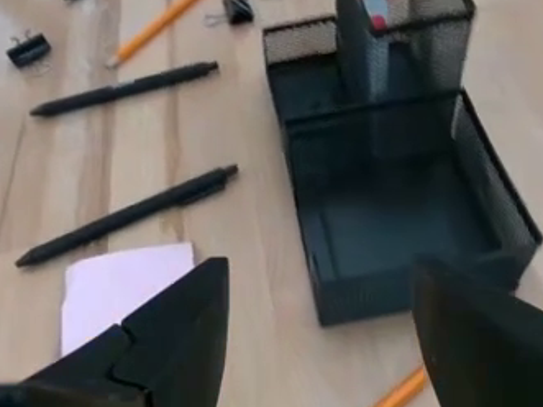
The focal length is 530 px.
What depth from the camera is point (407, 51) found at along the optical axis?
10.84 inches

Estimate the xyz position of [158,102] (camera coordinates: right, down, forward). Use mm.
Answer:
(-84, -75, 391)

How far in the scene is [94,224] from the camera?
0.328 meters

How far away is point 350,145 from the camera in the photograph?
31.1 centimetres

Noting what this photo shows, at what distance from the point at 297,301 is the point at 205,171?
0.111 metres

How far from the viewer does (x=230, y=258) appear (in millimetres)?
310

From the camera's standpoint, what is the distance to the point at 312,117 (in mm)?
298

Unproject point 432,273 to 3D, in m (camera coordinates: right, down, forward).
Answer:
(0.028, 0.012, 0.094)

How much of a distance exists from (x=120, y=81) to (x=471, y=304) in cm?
37.8

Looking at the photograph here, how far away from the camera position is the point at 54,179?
0.360m

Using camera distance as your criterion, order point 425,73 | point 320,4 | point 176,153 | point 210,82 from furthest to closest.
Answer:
point 320,4, point 210,82, point 176,153, point 425,73

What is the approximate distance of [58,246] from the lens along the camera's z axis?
12.67 inches

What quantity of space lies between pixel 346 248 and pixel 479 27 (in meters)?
0.218

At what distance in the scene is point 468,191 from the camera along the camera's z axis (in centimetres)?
31.0

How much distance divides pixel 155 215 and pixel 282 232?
0.269 ft

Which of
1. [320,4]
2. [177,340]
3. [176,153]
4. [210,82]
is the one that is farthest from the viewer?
[320,4]

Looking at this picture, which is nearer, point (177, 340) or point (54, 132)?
point (177, 340)

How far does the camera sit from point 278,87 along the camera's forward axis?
0.382 metres

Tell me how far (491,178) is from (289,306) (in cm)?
12.5

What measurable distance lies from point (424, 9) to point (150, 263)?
0.715 ft

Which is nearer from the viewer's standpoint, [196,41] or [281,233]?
[281,233]

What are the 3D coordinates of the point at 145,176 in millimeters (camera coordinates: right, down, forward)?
(-84, -18, 352)
